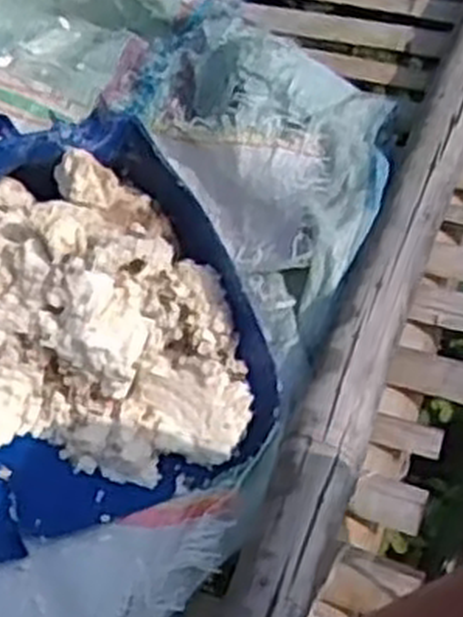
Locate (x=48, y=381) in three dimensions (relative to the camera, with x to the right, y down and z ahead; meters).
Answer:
(-0.145, 0.058, 0.772)

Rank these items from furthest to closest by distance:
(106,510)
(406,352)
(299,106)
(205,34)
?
1. (205,34)
2. (299,106)
3. (406,352)
4. (106,510)

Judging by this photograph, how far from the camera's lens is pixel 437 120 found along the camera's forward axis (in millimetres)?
885

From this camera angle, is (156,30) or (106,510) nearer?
(106,510)

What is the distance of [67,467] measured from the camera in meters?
0.758

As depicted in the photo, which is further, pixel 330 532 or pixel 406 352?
pixel 406 352

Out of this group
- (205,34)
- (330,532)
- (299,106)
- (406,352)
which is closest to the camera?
(330,532)

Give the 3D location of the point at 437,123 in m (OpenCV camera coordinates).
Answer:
(0.179, -0.161, 0.883)

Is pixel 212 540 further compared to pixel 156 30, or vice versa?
pixel 156 30

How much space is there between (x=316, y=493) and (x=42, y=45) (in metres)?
0.641

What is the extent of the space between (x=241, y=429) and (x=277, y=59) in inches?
14.25

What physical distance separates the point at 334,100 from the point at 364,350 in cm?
29.7

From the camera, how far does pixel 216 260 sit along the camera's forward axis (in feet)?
2.544

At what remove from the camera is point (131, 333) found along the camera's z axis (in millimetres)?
733

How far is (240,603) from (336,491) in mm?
104

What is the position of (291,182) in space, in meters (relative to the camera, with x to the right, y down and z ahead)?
(0.051, -0.107, 0.851)

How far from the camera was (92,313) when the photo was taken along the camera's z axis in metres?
0.734

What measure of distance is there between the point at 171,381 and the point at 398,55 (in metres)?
0.495

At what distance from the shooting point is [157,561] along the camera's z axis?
2.202ft

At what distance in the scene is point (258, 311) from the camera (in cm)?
78.3

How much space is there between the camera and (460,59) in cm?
93.3

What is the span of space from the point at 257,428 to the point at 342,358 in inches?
3.38

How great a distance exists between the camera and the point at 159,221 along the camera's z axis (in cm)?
80.3
